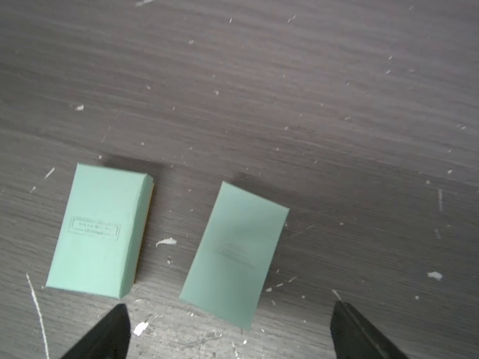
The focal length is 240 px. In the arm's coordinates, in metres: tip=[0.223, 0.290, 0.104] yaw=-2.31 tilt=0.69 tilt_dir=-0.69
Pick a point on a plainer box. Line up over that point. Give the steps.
Plainer box: pixel (235, 250)
Where the gripper would land: (243, 284)
Gap right in the picture ≈ -0.005 m
Gap up in the picture ≈ 0.020 m
Picture right, in the arm's axes = (cos(yaw), sin(yaw)) = (cos(-2.31), sin(-2.31)) = (-0.674, -0.739)
Picture up, in the arm's axes = (-sin(yaw), cos(yaw)) = (0.739, -0.674)
Move = gap right * picture right + gap up * picture up = -0.005 * (-0.674, -0.739) + 0.020 * (0.739, -0.674) = (0.018, -0.010) m
New position = tip + move = (0.223, 0.290) + (0.018, -0.010) = (0.241, 0.280) m
Length of the move = sqrt(0.018^2 + (-0.010)^2) = 0.021 m
Lined up already (within 0.02 m)? 0.021 >= 0.02, so no
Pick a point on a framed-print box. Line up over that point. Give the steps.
Framed-print box: pixel (98, 229)
Where the gripper would land: (243, 284)
Gap right in the picture ≈ -0.098 m
Gap up in the picture ≈ 0.032 m
Picture right, in the arm's axes = (cos(yaw), sin(yaw)) = (cos(-2.31), sin(-2.31)) = (-0.674, -0.739)
Picture up, in the arm's axes = (-sin(yaw), cos(yaw)) = (0.739, -0.674)
Move = gap right * picture right + gap up * picture up = -0.098 * (-0.674, -0.739) + 0.032 * (0.739, -0.674) = (0.090, 0.051) m
New position = tip + move = (0.223, 0.290) + (0.090, 0.051) = (0.313, 0.341) m
Length of the move = sqrt(0.090^2 + 0.051^2) = 0.103 m
Lined up already (within 0.02 m)? 0.103 >= 0.02, so no
